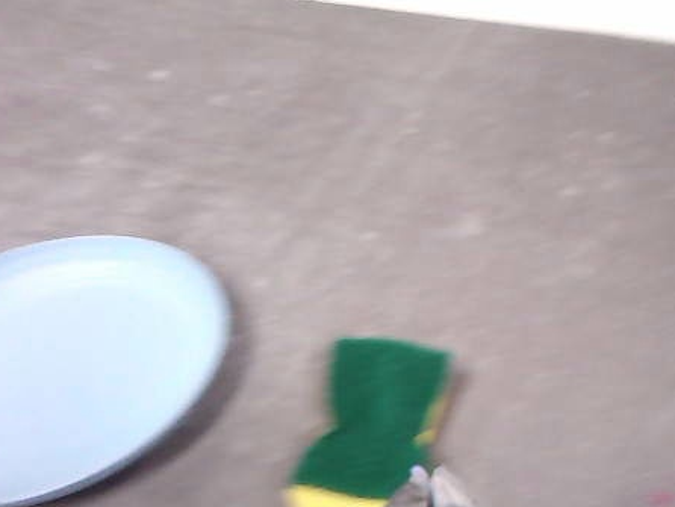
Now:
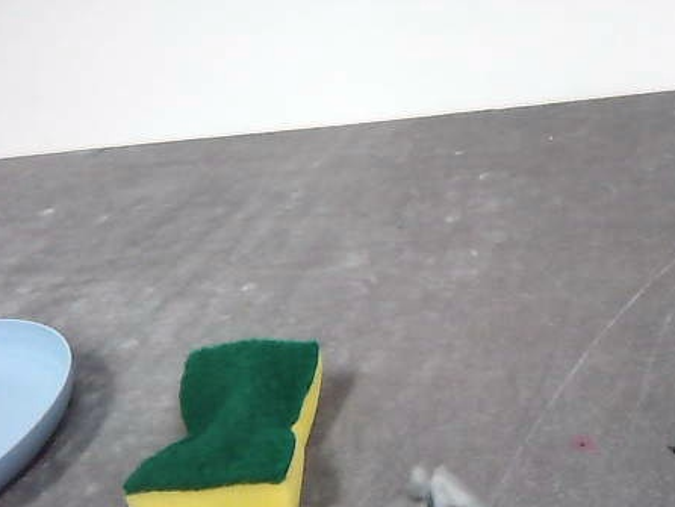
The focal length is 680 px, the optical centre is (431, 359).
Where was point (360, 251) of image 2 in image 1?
[479, 215]
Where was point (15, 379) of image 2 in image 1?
[165, 305]
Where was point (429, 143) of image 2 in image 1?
[551, 72]
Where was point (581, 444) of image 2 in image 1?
[667, 496]
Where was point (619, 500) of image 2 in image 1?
out of view
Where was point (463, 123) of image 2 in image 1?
[589, 50]
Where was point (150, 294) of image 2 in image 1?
[276, 221]
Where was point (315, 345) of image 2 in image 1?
[450, 354]
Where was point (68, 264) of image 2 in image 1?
[191, 158]
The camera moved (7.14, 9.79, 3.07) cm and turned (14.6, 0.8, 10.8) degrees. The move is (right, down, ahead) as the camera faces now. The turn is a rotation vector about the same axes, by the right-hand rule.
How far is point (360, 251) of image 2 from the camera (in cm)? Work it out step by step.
Match in image 1: (479, 215)
Lens distortion: small
Without the rotation = (479, 215) rotated by (-14.6, -0.8, -10.8) degrees = (457, 384)
Shift in y = 384 - 251 = 133 px
Pixels from centre = 384 - 359 = 25 px
Depth = (focal length × move down - pixels from centre × move ahead) / shift = (680 × 9.79 - 25 × 3.07) / 133 = (6657.2 - 76.75) / 133 = 6580.45 / 133 = 49.5 cm
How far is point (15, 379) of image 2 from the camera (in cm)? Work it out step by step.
Match in image 1: (165, 305)
Lens distortion: small
Without the rotation = (165, 305) rotated by (-14.6, -0.8, -10.8) degrees = (159, 533)
Shift in y = 533 - 379 = 154 px
Pixels from centre = 533 - 359 = 174 px
Depth = (focal length × move down - pixels from centre × move ahead) / shift = (680 × 9.79 - 174 × 3.07) / 154 = (6657.2 - 534.18) / 154 = 6123.02 / 154 = 39.8 cm
